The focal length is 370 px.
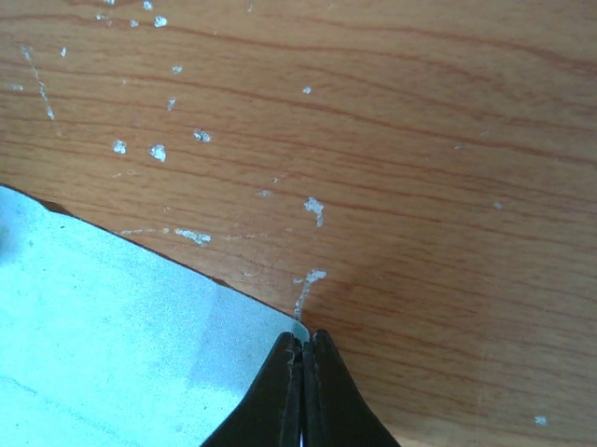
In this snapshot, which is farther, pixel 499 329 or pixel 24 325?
pixel 24 325

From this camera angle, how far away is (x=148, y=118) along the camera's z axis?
0.323 feet

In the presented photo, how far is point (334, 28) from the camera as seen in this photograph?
85 millimetres

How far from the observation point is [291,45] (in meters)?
0.09

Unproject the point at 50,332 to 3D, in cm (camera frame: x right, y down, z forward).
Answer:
(-7.9, 3.5, 11.5)

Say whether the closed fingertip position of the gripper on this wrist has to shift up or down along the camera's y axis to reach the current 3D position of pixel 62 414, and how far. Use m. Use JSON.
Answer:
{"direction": "down", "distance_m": 0.031}

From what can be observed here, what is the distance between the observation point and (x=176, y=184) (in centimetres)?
9.9

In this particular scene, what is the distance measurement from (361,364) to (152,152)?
80 mm

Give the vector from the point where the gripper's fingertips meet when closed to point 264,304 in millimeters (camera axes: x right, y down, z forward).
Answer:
(-11, -10, 3)

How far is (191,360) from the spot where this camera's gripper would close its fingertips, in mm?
34

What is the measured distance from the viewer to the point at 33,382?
11.9 cm

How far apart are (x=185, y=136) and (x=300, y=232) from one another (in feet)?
0.13

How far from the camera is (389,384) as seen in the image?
0.09m

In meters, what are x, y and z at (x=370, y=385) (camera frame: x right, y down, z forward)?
(0.019, 0.043, 0.095)

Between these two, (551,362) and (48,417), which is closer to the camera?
(551,362)

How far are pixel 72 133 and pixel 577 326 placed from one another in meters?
0.14

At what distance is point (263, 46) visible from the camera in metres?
0.09

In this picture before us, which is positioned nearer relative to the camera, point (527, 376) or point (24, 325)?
point (527, 376)

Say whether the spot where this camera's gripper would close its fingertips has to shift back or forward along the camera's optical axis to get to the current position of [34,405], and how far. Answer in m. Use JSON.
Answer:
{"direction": "forward", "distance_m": 0.024}

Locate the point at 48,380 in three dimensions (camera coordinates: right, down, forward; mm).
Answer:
(-81, 52, 117)

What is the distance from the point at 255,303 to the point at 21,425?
0.319 ft

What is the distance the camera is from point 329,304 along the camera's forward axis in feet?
0.31

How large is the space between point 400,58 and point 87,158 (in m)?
0.09

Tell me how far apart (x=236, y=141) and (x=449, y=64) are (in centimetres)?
5.3

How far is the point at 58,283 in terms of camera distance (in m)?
0.11
